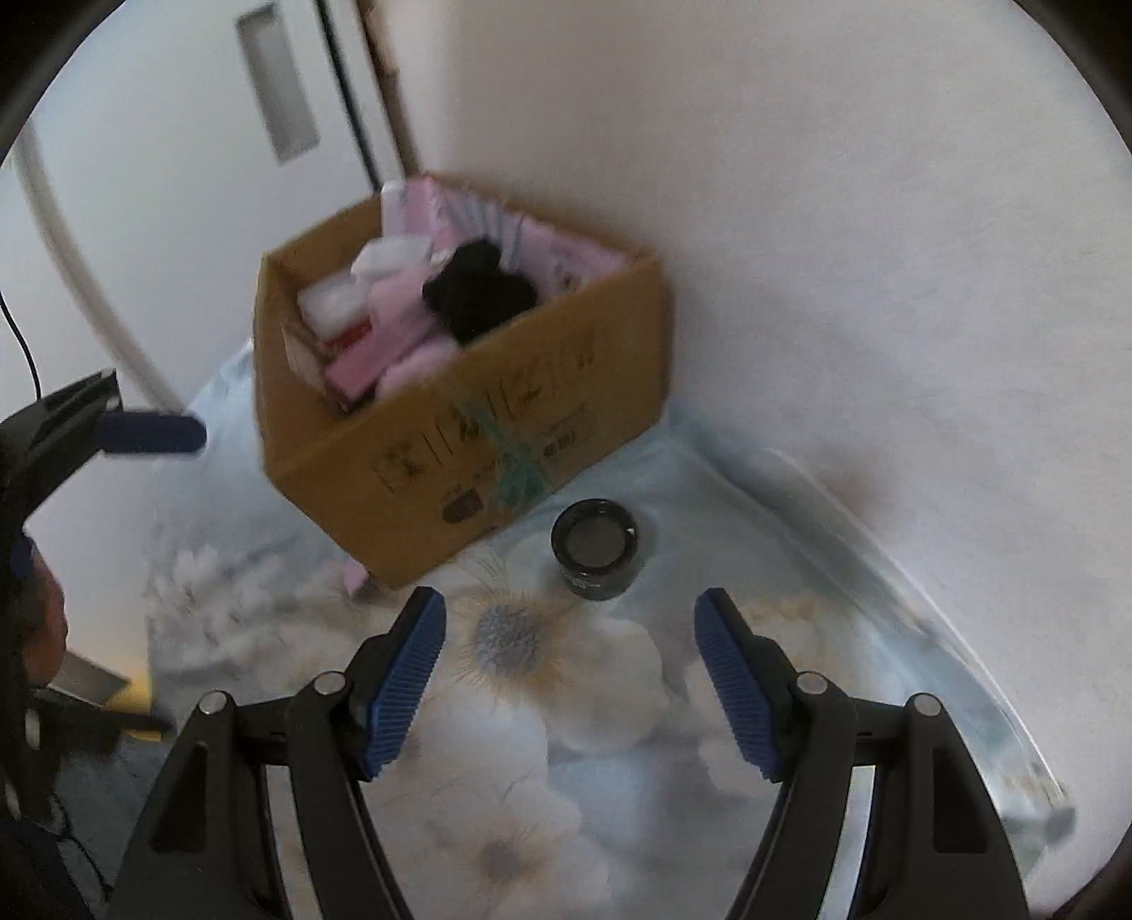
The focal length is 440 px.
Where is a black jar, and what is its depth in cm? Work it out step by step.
Pixel: (594, 548)
Edges: (579, 501), (618, 594)
Apparent span = sqrt((618 - 579)^2 + (594 - 501)^2) = 101 px
Actual span: about 4.4 cm
Distance from the camera = focal length * actual span / apparent span = 440 * 4.4 / 101 = 19.2 cm
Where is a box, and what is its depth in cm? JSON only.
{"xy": [494, 439], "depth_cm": 16.1}
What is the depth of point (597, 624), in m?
0.183
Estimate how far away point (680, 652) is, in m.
0.167
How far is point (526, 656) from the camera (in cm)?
18.1
